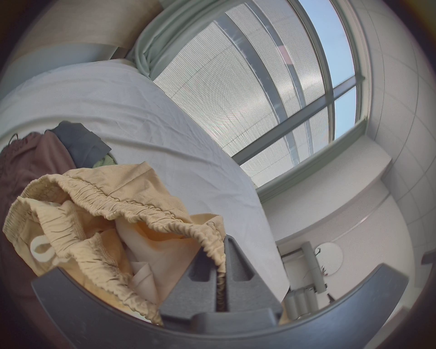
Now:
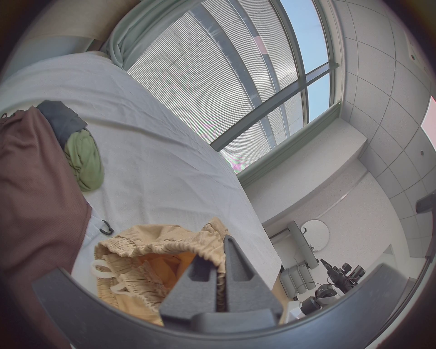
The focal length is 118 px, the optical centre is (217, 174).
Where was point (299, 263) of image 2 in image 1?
[307, 286]
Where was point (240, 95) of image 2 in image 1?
[266, 109]
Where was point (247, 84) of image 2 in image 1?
[274, 98]
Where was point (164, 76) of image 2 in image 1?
[191, 87]
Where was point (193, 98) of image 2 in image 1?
[219, 111]
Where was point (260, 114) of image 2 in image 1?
[286, 130]
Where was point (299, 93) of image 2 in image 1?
[326, 108]
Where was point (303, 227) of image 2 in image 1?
[317, 248]
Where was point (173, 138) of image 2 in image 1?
[197, 154]
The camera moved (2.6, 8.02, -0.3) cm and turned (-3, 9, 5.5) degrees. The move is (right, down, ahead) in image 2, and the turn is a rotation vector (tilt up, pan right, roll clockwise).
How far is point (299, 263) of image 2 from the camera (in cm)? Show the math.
In image 1: (307, 286)
Lens distortion: too large to triangulate
Estimated depth ≈ 172.9 cm
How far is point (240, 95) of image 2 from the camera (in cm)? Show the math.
In image 1: (266, 109)
Lens distortion: too large to triangulate
Estimated depth ≈ 117.7 cm
